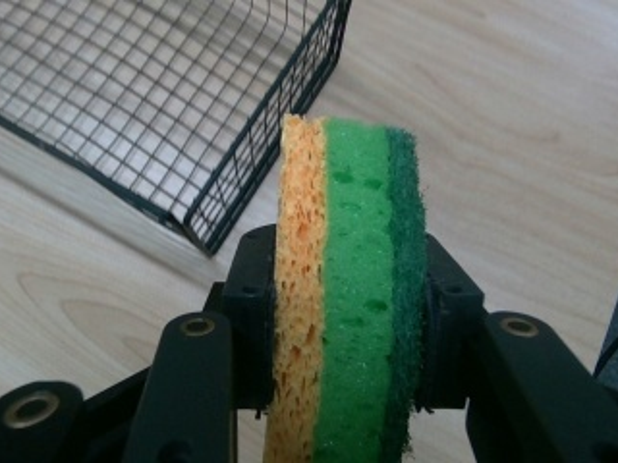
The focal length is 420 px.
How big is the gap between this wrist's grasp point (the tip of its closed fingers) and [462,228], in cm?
15.1

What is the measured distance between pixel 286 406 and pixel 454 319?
3.3 centimetres

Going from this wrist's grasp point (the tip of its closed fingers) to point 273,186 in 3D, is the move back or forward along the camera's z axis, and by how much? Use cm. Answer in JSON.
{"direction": "forward", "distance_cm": 12.6}

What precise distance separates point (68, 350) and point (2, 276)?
54 millimetres

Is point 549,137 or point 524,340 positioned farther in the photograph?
point 549,137

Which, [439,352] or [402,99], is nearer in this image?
[439,352]

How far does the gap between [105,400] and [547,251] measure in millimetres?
243

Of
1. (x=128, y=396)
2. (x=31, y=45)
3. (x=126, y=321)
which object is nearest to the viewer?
(x=128, y=396)

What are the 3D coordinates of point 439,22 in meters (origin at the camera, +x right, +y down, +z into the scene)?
(0.084, -0.136, 0.273)

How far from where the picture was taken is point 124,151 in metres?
0.237

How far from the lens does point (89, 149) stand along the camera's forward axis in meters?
0.235

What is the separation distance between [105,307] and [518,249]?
22.9 centimetres

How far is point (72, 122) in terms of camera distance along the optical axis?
0.238 metres

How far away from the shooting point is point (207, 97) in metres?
0.249

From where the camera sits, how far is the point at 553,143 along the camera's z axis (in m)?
0.257

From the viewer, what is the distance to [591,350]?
22.9 cm

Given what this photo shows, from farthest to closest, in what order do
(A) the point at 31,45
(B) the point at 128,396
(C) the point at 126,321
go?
(A) the point at 31,45
(C) the point at 126,321
(B) the point at 128,396

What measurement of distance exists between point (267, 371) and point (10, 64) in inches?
10.70

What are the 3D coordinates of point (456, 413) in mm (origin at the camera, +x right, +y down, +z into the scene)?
(76, 94, 217)

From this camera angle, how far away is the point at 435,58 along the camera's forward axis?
0.266 metres

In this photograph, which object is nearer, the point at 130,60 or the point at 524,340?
the point at 524,340

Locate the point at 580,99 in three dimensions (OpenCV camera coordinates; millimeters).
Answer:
(170, -83, 266)

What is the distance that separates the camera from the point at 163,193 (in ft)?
0.766

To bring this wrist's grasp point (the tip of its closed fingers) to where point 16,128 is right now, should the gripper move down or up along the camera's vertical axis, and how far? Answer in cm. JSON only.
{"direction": "up", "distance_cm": 4.5}

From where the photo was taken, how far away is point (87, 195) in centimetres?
23.1

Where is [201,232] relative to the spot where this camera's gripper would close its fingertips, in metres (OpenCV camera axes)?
(-0.065, -0.006, 0.118)

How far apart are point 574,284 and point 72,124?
30.0 centimetres
